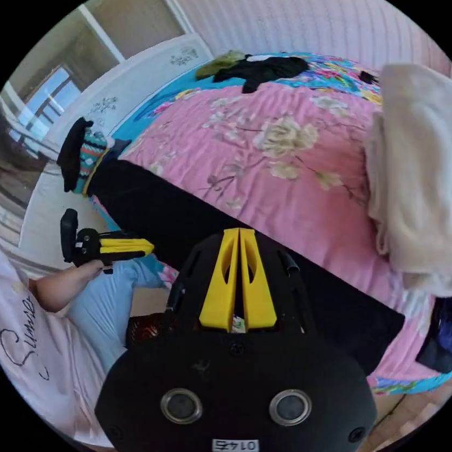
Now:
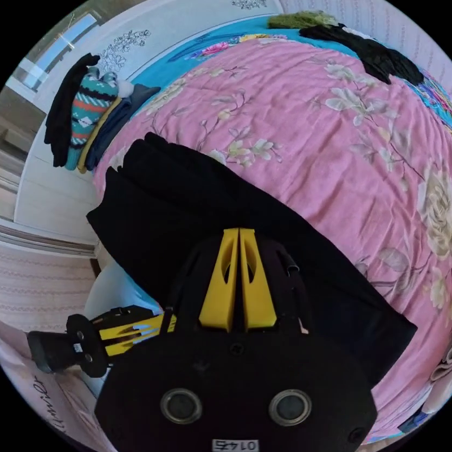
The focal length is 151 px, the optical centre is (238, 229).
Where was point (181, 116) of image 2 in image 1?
[144, 152]
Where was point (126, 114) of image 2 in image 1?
[112, 157]
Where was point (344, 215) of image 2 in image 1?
[205, 164]
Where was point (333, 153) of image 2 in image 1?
[203, 145]
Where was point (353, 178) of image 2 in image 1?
[211, 149]
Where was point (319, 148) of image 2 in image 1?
[197, 146]
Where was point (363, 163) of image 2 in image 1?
[218, 142]
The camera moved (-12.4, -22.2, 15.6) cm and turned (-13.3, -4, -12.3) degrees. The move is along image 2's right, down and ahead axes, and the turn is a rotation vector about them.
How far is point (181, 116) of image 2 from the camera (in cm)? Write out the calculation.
Same point in image 1: (144, 152)
Lens distortion: too large to triangulate
Depth by eye ≈ 21.6 cm
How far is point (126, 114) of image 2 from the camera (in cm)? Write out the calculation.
Same point in image 1: (112, 157)
Lens distortion: too large to triangulate
Depth by eye ≈ 28.9 cm
